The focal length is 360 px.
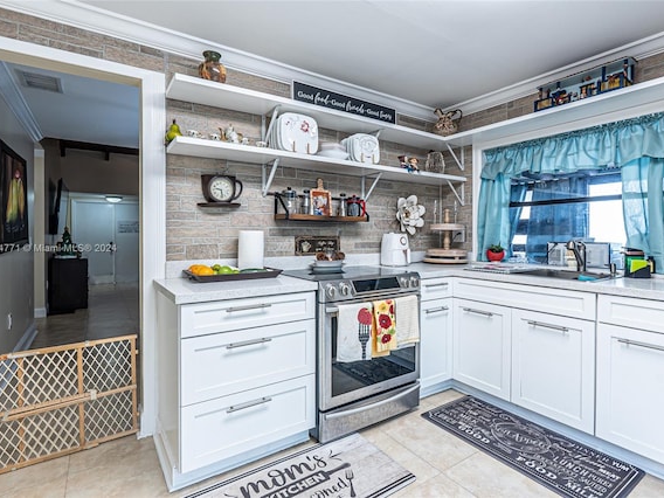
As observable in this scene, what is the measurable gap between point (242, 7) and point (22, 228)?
3.17 m

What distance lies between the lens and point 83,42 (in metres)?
2.02

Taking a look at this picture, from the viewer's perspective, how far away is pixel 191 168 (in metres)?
2.33

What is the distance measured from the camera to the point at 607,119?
2.45 meters

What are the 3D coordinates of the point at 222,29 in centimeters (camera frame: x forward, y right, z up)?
(215, -64, 128)

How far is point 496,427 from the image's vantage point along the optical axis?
7.27 feet

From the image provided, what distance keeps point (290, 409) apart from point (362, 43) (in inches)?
87.1

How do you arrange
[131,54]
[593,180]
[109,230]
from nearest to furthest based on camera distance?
[131,54] < [593,180] < [109,230]

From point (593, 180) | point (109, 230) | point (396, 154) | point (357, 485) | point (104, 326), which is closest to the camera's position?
point (357, 485)

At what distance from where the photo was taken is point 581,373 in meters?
2.00

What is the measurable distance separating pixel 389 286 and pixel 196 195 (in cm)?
136

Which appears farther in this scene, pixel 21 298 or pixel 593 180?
pixel 21 298

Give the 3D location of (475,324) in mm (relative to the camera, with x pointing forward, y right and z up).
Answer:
(2583, 1026, -539)

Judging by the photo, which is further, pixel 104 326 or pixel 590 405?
pixel 104 326

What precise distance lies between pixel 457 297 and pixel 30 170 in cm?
485

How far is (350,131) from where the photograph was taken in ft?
9.68

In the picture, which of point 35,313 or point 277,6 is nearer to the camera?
point 277,6

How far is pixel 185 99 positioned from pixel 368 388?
211cm

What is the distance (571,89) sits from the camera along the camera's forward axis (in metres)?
2.56

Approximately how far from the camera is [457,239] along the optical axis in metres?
3.47

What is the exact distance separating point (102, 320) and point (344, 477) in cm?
457

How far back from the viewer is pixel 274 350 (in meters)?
1.92

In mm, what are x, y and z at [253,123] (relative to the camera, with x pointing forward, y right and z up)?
(2547, -544, 872)
